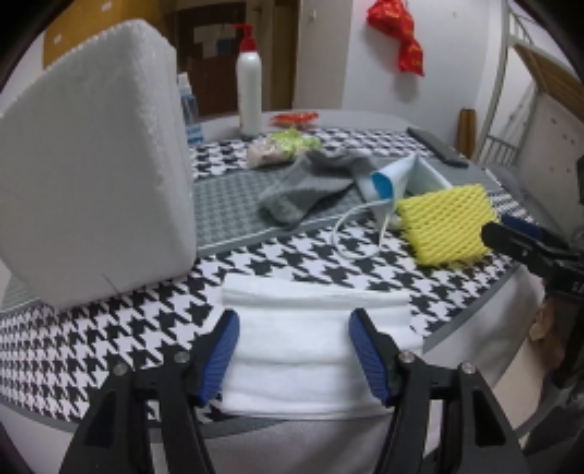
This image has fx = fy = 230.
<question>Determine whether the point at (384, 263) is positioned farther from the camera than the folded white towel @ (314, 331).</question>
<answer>Yep.</answer>
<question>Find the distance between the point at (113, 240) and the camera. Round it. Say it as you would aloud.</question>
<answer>Ten centimetres.</answer>
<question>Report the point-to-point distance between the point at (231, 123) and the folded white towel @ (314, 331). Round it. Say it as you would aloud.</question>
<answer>Forty-three centimetres.</answer>
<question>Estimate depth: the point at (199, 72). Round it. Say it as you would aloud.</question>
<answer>Two hundred thirty-nine centimetres.</answer>
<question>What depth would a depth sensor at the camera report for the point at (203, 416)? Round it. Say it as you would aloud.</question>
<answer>Nine centimetres.</answer>
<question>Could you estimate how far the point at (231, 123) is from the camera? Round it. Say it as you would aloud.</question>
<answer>Thirty-nine centimetres.</answer>
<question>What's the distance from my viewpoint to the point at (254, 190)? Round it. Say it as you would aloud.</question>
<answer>Twenty-two centimetres.</answer>
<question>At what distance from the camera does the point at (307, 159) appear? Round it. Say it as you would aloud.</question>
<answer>Twenty-two centimetres.</answer>
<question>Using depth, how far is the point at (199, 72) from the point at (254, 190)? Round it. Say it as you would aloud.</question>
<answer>Three hundred seventy-nine centimetres.</answer>
